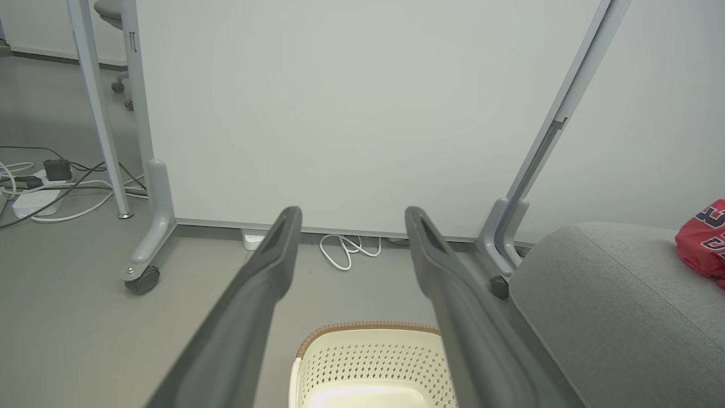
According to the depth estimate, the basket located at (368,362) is 50.9 centimetres from the camera.
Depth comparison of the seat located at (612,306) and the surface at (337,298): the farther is the surface at (337,298).
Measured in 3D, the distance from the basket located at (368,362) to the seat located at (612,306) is 42.5 centimetres.
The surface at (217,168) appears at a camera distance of 67.4 centimetres.
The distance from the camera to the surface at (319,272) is 76.8 centimetres.
